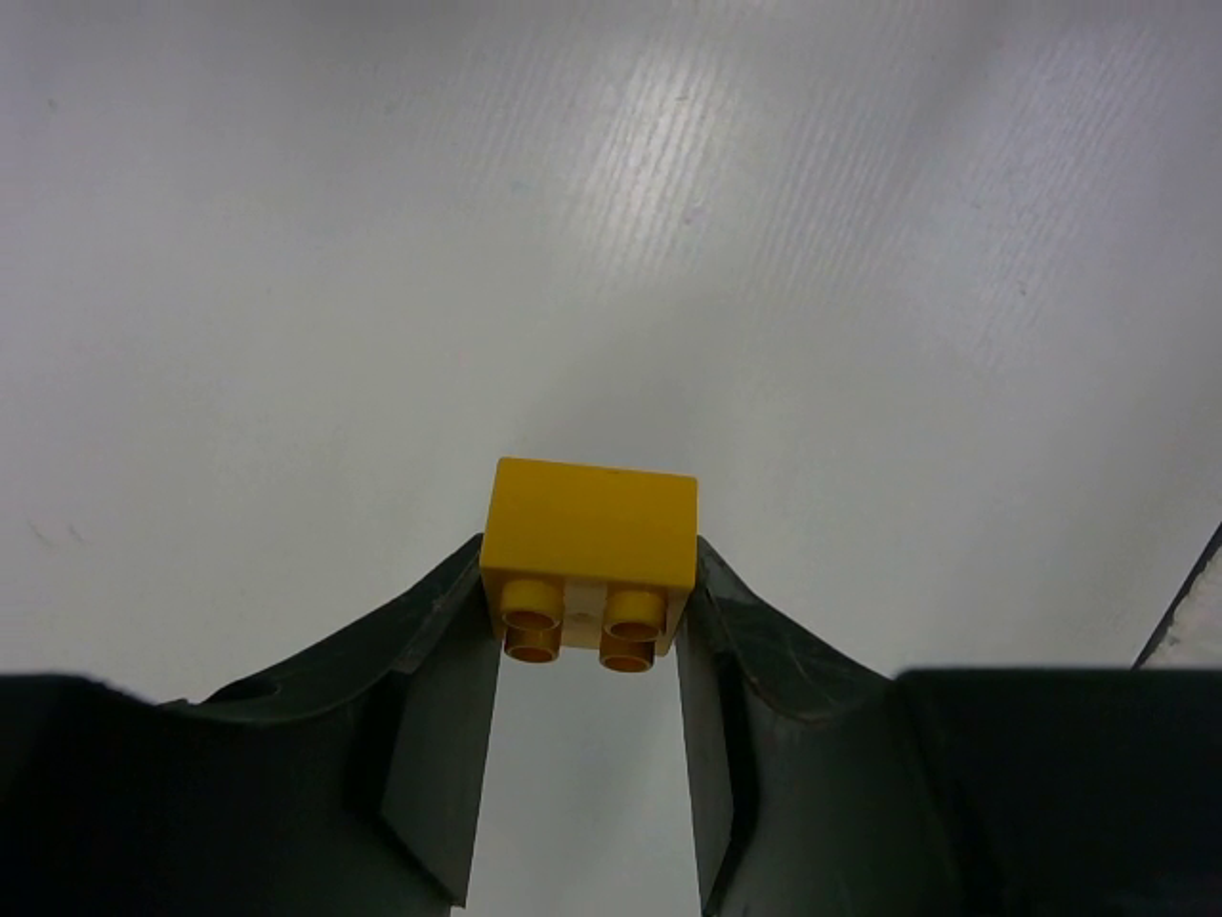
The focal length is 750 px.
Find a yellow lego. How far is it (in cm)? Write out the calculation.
Location: (587, 554)
Edges: (482, 556), (693, 578)
Size in pixels = sqrt((693 - 482)^2 + (578 - 556)^2) = 212 px
Actual size: about 3.1 cm
Distance from the camera = focal length * actual size / size in pixels = 750 * 3.1 / 212 = 11.0 cm
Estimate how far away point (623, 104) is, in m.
0.285
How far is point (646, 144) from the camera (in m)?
0.288
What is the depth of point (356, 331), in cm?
30.6
